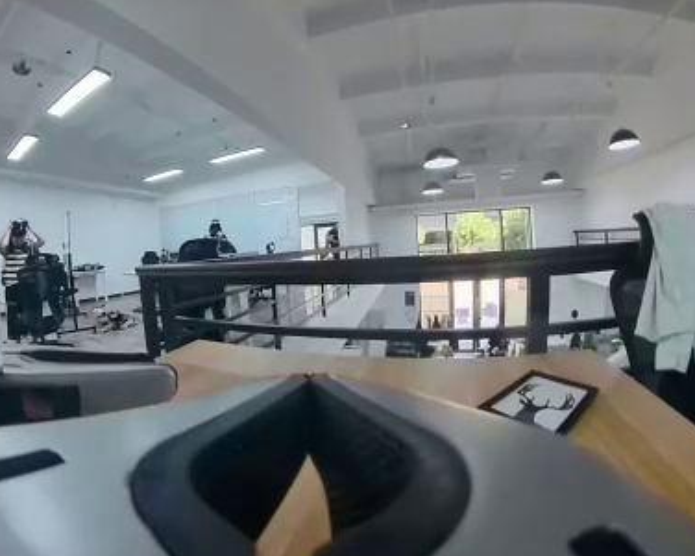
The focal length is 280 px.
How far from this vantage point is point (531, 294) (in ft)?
2.456

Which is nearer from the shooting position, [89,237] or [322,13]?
[322,13]

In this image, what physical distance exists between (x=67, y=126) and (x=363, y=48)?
206.29 inches

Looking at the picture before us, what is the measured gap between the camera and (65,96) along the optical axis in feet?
5.237

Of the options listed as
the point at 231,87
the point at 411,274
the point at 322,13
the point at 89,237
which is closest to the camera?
the point at 411,274

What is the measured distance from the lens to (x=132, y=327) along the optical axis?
3225 mm

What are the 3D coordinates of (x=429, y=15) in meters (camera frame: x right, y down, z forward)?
(1.069, -2.954, 2.379)

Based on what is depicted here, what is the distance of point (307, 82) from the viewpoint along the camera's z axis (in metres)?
2.703

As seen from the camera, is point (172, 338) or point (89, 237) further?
point (89, 237)

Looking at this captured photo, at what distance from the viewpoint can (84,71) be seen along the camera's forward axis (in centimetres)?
198.6

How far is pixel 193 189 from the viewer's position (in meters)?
5.028

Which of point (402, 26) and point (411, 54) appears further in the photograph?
point (411, 54)

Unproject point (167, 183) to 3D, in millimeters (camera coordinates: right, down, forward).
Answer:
(-3925, -2013, 5086)

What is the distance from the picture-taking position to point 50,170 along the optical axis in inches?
123.60

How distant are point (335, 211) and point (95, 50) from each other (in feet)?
14.209

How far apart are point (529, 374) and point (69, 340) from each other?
14.130 ft

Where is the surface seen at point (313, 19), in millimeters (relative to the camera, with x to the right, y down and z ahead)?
(-302, -2979, 2411)

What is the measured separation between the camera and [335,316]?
3645 millimetres

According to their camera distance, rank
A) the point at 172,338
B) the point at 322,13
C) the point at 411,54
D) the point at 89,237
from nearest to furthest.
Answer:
the point at 172,338
the point at 322,13
the point at 411,54
the point at 89,237

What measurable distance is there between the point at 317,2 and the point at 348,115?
2263 millimetres

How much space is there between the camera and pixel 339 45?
2854 millimetres

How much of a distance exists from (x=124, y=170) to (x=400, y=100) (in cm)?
575.9

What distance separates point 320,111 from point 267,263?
2997 mm
